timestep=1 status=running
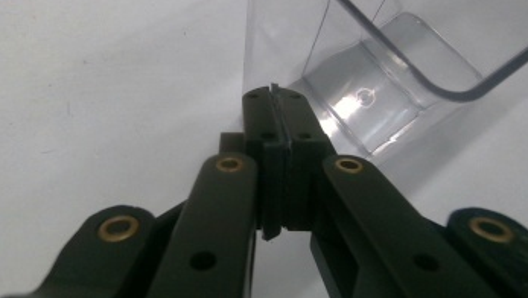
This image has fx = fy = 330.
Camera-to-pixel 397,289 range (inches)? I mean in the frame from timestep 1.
Maybe 2.0 inches.

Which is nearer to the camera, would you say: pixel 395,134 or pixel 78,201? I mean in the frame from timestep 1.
Pixel 78,201.

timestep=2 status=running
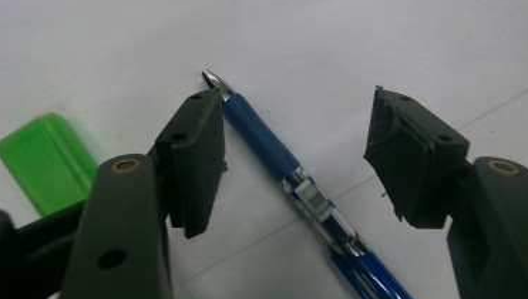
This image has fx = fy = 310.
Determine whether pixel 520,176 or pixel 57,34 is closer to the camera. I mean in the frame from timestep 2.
Looks like pixel 520,176.

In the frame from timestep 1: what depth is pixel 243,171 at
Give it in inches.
Around 3.1 inches.

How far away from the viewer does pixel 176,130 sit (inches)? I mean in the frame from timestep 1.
Approximately 6.2 inches.

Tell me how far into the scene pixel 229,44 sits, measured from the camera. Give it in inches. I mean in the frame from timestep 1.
Roughly 7.0 inches.

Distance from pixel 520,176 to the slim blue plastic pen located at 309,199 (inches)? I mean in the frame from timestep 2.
That's roughly 2.7 inches.

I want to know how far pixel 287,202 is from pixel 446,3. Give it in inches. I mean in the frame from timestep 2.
Straight line: 4.7 inches.

